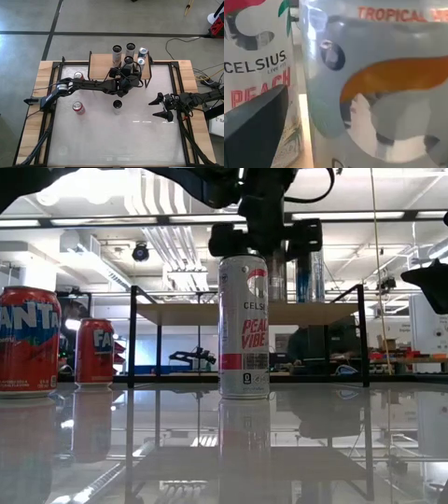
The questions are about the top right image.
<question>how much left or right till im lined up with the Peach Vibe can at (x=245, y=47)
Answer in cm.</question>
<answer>left by 6.2</answer>
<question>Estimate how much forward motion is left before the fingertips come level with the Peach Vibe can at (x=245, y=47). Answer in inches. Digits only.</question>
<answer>0.8</answer>
